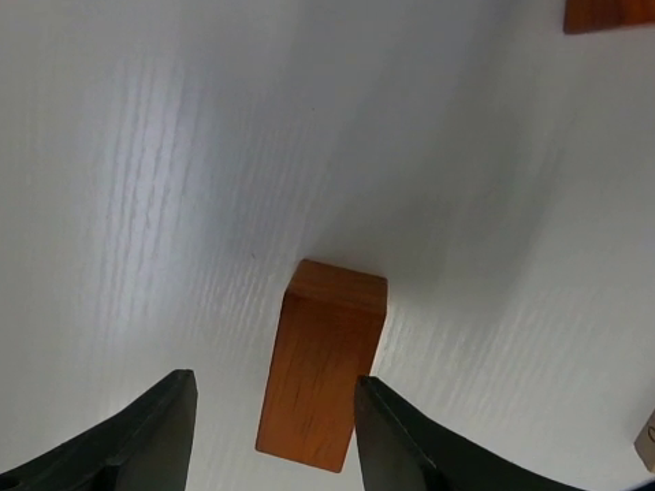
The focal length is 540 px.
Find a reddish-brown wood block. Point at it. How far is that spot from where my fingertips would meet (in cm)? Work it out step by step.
Where the fingertips would meet: pixel (269, 390), depth ≈ 14.9 cm
Reddish-brown wood block: pixel (331, 319), depth ≈ 15.2 cm
Ahead = object depth − fingertip depth = 15.2 − 14.9 = 0.3 cm
Right of the fingertips ≈ 1.7 cm
Down from the fingertips ≈ -1.9 cm
Distance = √(ahead² + right² + down²) = √(0.3² + 1.7² + (-1.9)²) = 2.6 cm
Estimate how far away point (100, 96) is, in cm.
16.8
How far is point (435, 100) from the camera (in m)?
0.151
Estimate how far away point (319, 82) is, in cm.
15.4
